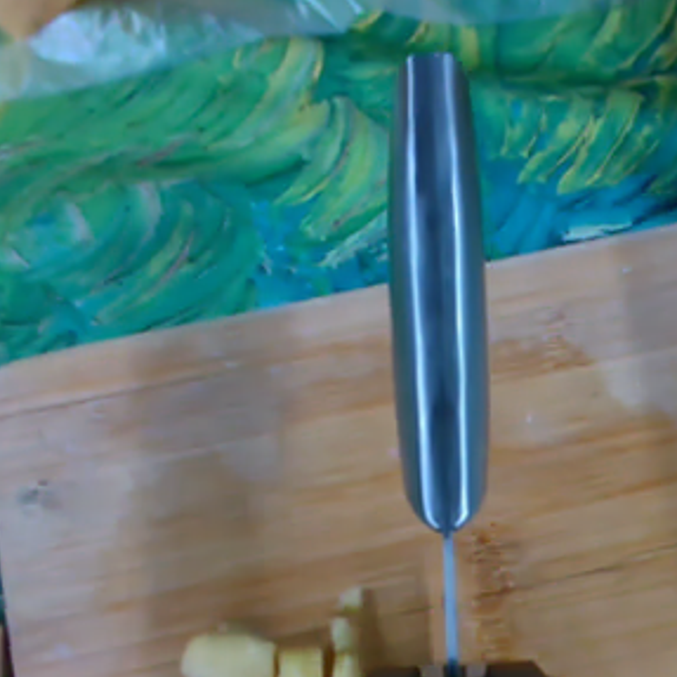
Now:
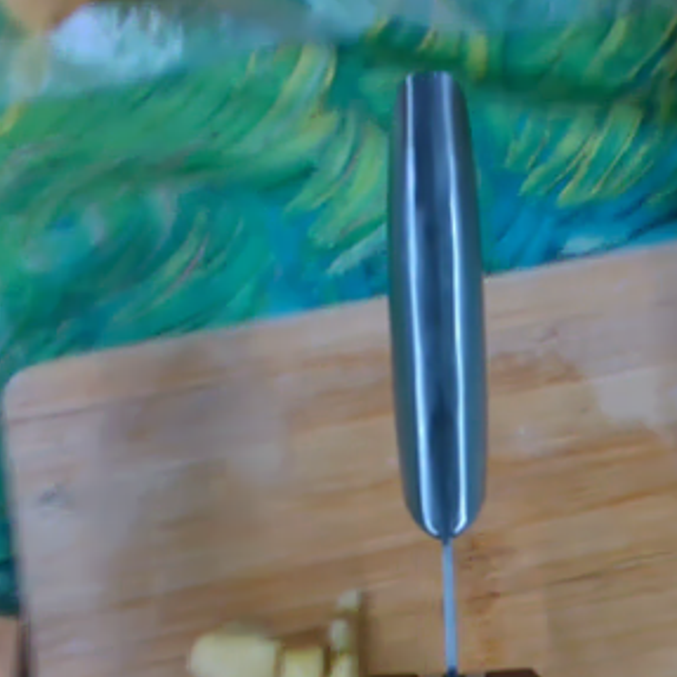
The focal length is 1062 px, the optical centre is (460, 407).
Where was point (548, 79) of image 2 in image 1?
[542, 68]
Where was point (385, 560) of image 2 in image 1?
[389, 555]
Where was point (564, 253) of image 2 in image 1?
[567, 239]
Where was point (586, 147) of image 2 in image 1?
[585, 132]
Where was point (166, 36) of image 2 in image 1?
[149, 35]
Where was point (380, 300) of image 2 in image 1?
[379, 288]
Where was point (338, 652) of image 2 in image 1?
[339, 652]
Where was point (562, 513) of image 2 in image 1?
[574, 503]
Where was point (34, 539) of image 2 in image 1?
[15, 541]
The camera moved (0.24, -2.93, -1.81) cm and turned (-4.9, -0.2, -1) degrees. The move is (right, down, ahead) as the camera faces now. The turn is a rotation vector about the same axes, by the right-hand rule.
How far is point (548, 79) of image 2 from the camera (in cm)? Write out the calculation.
Match in image 1: (542, 68)
Lens distortion: small
Without the rotation = (542, 68) rotated by (4.9, 0.2, 1) degrees = (555, -34)
Parallax in y = -34 − 79 = -113 px
Pixels from centre = -34 − 407 = -441 px
Depth = (focal length × move down − pixels from centre × move ahead) / parallax = (1062 × (-2.93) − (-441) × (-1.81)) / (-113) = (-3111.66 − 798.21) / (-113) = -3909.87 / (-113) = 34.6 cm
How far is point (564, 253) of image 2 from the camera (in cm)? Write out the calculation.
Match in image 1: (567, 239)
Lens distortion: small
Without the rotation = (567, 239) rotated by (4.9, 0.2, 1) degrees = (576, 146)
Parallax in y = 146 − 253 = -107 px
Pixels from centre = 146 − 407 = -261 px
Depth = (focal length × move down − pixels from centre × move ahead) / parallax = (1062 × (-2.93) − (-261) × (-1.81)) / (-107) = (-3111.66 − 472.41) / (-107) = -3584.07 / (-107) = 33.5 cm
